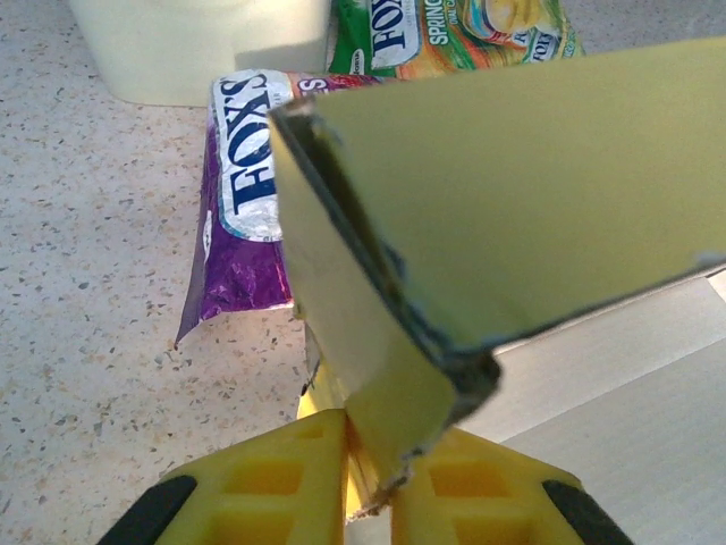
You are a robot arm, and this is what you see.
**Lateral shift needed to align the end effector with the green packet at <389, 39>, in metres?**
Right: 0.010 metres

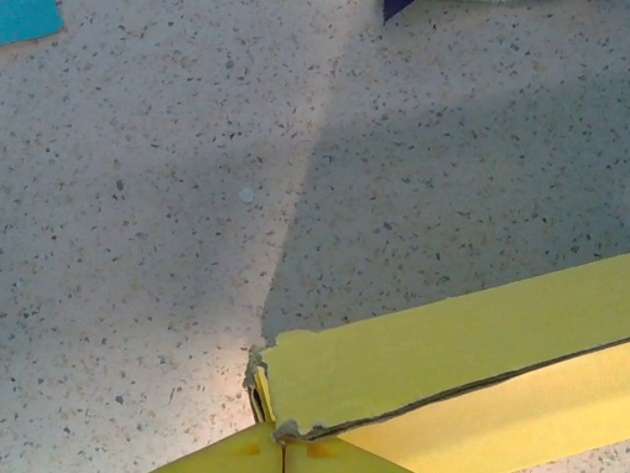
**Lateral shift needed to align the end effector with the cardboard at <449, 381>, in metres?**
Right: 0.030 metres

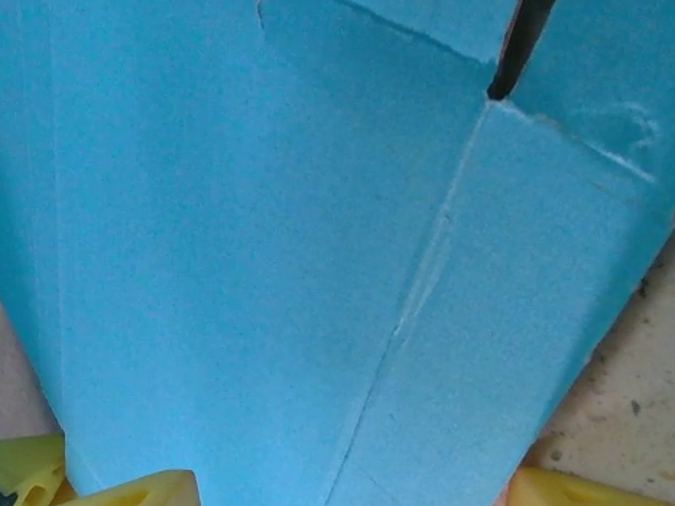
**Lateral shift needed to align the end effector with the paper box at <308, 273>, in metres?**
Left: 0.009 metres

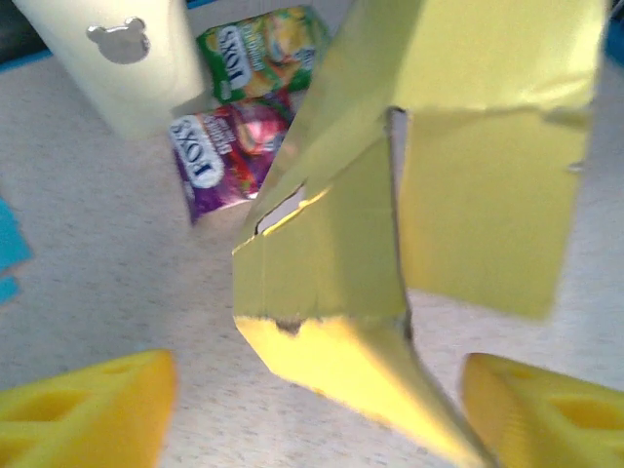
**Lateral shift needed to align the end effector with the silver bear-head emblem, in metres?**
Left: 0.170 metres

